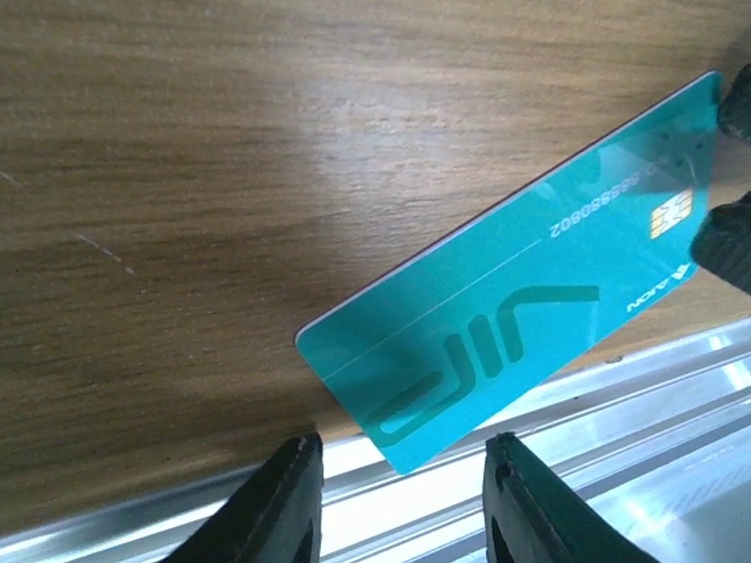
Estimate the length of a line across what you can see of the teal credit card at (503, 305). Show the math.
Actual span ≈ 8.6 cm
Edge pixels: (345, 407), (710, 173)
Span in pixels = √((710 − 345)² + (407 − 173)²) = 434 px
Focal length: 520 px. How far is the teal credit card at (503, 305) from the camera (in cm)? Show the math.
Distance from the camera = focal length × actual span ÷ span in pixels = 520 × 8.6 ÷ 434 = 10.3 cm
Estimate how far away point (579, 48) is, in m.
0.074
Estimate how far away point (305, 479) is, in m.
0.087
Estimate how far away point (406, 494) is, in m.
0.124
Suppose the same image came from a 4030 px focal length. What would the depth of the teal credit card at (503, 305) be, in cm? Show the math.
Distance from the camera = focal length × actual span ÷ span in pixels = 4030 × 8.6 ÷ 434 = 79.9 cm
